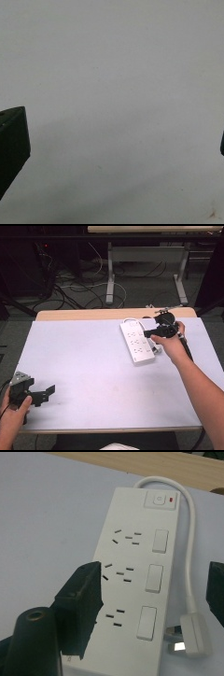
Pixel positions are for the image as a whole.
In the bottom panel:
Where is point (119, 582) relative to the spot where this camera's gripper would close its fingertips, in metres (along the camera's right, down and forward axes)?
(-0.014, 0.012, 0.094)

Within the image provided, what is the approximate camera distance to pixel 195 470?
0.955ft

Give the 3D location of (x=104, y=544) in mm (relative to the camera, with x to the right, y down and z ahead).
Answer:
(-8, -21, 228)

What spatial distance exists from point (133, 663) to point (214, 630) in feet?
0.28

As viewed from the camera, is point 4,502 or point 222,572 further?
point 4,502

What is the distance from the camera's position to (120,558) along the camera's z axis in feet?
0.71

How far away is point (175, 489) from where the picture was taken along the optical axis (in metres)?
0.27

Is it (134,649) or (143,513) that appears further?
(143,513)

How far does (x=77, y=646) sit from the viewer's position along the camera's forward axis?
2.92 inches

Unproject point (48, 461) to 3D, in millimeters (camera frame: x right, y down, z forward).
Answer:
(-107, -173, 356)

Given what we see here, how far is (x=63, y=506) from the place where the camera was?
301mm

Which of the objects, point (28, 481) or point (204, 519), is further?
point (28, 481)

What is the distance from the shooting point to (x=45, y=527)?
290mm

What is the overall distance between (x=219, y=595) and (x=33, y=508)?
294 millimetres

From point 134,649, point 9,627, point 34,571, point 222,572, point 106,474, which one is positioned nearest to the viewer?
point 222,572

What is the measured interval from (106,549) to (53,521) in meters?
0.11

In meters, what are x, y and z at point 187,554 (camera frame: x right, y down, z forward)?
(0.081, -0.010, 0.207)

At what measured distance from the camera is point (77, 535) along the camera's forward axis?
272 mm

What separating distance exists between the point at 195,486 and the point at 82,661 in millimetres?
262

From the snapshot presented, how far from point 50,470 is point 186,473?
217mm

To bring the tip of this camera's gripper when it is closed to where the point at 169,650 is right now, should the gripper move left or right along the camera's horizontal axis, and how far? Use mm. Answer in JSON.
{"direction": "right", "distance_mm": 32}

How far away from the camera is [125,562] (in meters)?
0.21

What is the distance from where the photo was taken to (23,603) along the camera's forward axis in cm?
24.4

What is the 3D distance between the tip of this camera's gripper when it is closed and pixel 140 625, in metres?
0.09

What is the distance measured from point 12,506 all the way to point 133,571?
225mm

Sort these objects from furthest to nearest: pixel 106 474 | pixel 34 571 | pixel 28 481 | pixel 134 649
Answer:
pixel 28 481, pixel 106 474, pixel 34 571, pixel 134 649

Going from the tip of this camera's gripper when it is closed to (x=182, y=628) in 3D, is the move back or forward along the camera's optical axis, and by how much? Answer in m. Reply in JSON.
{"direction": "forward", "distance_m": 0.057}
